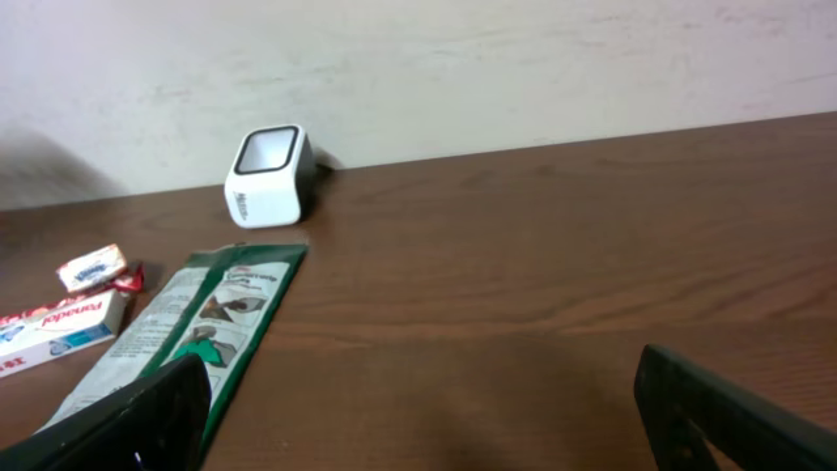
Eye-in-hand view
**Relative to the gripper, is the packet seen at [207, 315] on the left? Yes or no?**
Yes.

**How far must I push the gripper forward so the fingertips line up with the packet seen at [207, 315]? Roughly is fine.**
9 inches.

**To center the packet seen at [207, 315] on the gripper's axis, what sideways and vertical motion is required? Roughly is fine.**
Left 7 inches and down 6 inches.

